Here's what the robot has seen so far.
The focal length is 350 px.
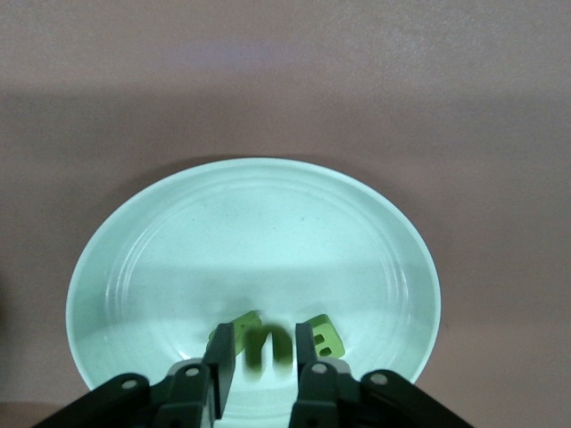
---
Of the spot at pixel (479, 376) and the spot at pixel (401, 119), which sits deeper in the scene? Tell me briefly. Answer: the spot at pixel (479, 376)
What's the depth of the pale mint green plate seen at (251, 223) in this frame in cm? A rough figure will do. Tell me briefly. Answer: About 19 cm.
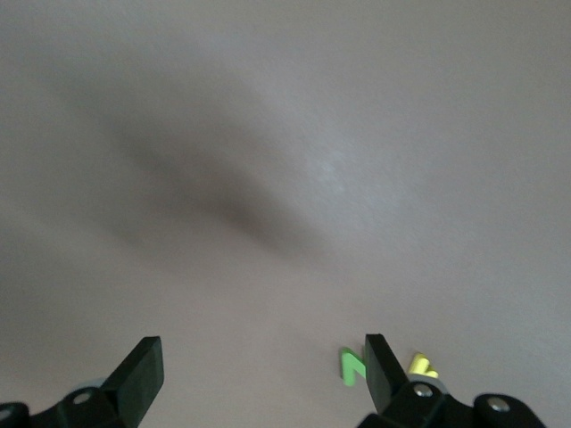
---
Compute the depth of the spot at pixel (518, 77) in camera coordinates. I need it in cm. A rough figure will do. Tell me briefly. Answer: Depth: 26 cm.
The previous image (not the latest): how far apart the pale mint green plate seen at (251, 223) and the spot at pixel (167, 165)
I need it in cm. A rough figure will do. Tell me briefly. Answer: About 5 cm, straight-line.
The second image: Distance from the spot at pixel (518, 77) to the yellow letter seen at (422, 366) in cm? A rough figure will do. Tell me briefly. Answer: Straight line: 24 cm.
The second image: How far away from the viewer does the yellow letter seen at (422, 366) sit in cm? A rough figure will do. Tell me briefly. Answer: Roughly 29 cm from the viewpoint.
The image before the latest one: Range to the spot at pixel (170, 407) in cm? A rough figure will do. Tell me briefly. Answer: 9 cm.
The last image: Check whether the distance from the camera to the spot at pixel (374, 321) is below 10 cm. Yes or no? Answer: No.
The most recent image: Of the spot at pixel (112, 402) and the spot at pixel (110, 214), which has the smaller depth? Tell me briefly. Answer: The spot at pixel (112, 402) is closer to the camera.
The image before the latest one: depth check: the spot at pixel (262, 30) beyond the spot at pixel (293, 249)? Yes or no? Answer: No.
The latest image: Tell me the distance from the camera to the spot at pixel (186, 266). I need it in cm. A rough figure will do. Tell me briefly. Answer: It's 27 cm away.
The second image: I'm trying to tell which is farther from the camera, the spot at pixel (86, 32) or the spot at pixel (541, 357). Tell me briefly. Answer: It would be the spot at pixel (541, 357).
